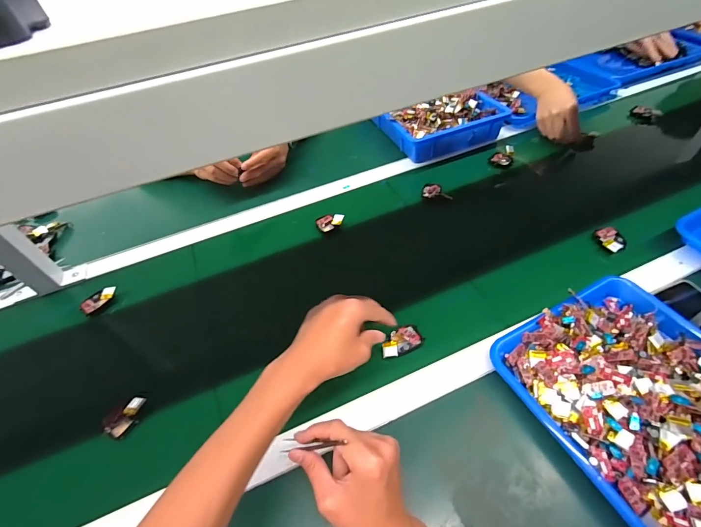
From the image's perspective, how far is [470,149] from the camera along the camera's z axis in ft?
2.559

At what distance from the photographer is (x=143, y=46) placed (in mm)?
130

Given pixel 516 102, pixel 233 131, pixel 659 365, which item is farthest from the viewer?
pixel 516 102

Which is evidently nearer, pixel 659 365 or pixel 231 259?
pixel 659 365

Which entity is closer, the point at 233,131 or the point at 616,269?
the point at 233,131

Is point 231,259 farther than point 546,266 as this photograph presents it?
Yes

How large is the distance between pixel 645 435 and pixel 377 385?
292 millimetres

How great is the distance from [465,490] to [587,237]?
0.447 meters

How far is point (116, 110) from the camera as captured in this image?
0.137 meters

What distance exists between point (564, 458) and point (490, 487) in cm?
9.3

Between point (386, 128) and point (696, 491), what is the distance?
744 millimetres

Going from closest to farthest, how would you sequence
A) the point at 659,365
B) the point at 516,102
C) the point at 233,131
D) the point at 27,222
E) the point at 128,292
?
the point at 233,131 < the point at 659,365 < the point at 128,292 < the point at 27,222 < the point at 516,102

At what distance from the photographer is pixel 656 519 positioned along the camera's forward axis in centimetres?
33.2

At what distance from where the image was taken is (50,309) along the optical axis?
0.608 metres

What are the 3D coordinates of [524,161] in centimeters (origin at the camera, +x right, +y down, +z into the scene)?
(40.2, -23.6, 81.1)

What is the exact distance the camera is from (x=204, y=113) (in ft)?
0.507

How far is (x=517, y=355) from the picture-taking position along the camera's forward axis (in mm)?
451

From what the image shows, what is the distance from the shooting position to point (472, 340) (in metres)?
0.481

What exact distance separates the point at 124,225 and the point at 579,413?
2.751ft

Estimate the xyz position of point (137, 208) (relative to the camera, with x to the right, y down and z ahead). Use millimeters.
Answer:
(-445, -114, 732)

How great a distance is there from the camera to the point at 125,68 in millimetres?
132

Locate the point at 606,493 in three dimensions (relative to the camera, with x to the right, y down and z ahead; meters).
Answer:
(0.248, 0.223, 0.340)

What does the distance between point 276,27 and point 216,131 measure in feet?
0.166
